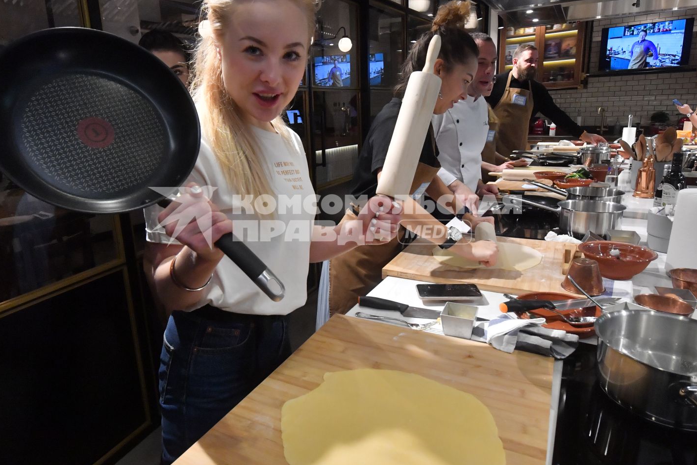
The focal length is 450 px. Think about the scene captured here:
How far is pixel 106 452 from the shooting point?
182cm

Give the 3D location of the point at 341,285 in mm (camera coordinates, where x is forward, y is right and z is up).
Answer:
(1571, -25, -183)

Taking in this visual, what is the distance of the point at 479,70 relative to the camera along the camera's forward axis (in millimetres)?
2747

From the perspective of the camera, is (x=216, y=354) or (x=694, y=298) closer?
(x=216, y=354)

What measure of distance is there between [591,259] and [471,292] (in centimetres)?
36

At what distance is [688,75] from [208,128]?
7.40 meters

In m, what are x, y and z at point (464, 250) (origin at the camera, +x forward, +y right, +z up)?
(1.34, 0.34, -0.05)

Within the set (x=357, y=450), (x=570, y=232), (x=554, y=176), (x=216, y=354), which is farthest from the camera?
(x=554, y=176)

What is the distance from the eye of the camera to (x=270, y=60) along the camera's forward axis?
31.9 inches

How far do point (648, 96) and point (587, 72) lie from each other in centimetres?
88

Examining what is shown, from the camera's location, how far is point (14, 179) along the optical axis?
0.62 metres

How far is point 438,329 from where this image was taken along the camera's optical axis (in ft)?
3.26

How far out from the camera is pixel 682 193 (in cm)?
124

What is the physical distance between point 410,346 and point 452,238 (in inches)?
24.4

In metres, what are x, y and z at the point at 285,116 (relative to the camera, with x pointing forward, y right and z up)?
(2.60, -0.38, 0.68)

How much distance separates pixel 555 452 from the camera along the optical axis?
67 centimetres

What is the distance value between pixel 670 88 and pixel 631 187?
486 centimetres

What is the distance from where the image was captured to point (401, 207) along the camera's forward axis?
96 cm

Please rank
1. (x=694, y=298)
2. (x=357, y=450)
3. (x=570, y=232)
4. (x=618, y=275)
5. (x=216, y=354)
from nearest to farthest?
(x=357, y=450) < (x=216, y=354) < (x=694, y=298) < (x=618, y=275) < (x=570, y=232)

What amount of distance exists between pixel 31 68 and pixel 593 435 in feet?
3.41

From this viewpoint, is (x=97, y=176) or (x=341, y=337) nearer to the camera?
(x=97, y=176)

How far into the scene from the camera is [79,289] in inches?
64.5
